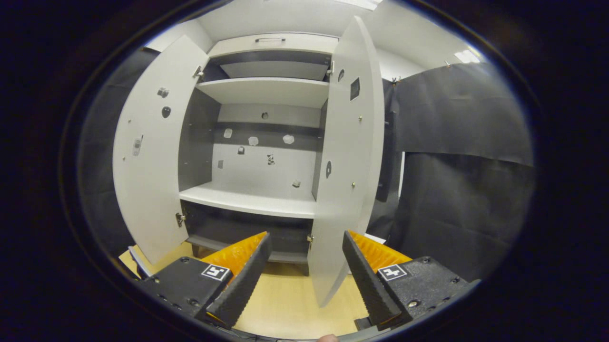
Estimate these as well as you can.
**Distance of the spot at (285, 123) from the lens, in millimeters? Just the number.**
630

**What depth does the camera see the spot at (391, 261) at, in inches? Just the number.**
3.1

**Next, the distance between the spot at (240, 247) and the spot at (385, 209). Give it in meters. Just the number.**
1.172

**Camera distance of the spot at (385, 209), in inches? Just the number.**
40.4

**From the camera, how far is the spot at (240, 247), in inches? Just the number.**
4.3

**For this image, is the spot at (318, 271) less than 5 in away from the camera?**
No

